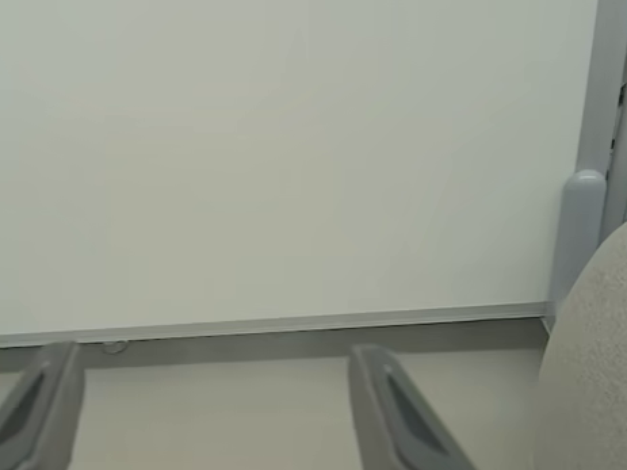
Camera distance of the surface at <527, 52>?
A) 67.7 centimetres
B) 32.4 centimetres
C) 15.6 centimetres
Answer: A)
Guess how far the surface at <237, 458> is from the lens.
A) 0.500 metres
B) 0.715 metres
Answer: B)
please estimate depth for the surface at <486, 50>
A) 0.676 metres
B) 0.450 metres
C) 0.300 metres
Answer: A)
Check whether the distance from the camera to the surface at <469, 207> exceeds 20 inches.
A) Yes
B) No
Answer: A)
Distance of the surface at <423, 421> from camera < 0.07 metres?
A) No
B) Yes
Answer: A)
